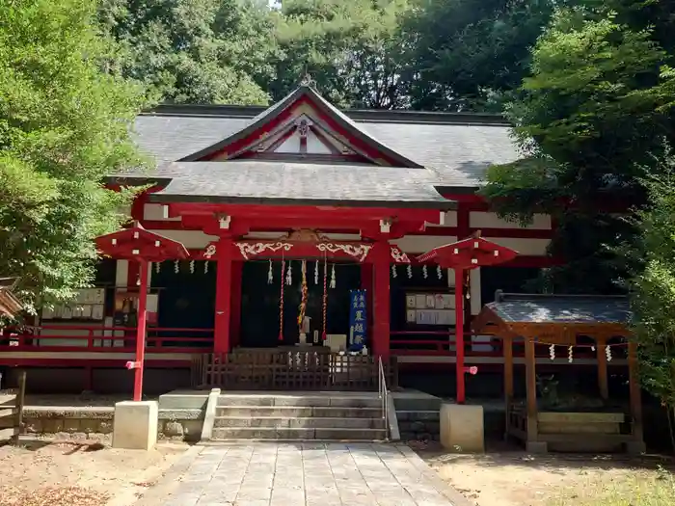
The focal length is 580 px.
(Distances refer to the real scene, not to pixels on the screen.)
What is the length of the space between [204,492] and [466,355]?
27.7 feet

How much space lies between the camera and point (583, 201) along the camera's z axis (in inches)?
473

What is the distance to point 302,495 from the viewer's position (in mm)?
6352

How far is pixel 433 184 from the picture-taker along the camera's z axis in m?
13.3

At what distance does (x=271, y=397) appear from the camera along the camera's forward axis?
10.2 meters

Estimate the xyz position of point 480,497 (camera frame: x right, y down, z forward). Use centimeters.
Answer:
(167, 285, 677)

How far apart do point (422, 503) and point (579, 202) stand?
819 centimetres

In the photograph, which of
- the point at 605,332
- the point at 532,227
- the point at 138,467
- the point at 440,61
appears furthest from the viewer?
the point at 440,61

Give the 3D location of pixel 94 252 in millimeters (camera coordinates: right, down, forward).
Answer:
(-4399, -17, 10492)

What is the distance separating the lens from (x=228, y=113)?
20.7 meters

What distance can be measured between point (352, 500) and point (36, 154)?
7036mm

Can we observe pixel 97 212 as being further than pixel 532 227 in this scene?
No

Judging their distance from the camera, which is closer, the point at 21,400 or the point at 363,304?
the point at 21,400

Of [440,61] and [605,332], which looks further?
[440,61]

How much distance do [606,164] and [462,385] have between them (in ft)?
17.5

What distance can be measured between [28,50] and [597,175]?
10625 mm

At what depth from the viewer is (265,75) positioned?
34938 mm

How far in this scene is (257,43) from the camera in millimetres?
34750

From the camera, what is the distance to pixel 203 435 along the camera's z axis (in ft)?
30.4

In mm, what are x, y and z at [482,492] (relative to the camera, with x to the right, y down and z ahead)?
(1755, 2892, 7023)

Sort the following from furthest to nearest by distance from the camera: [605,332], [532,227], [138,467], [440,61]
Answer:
[440,61] → [532,227] → [605,332] → [138,467]

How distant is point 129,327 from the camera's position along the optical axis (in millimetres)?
13430

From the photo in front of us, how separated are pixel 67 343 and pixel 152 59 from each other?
18214mm
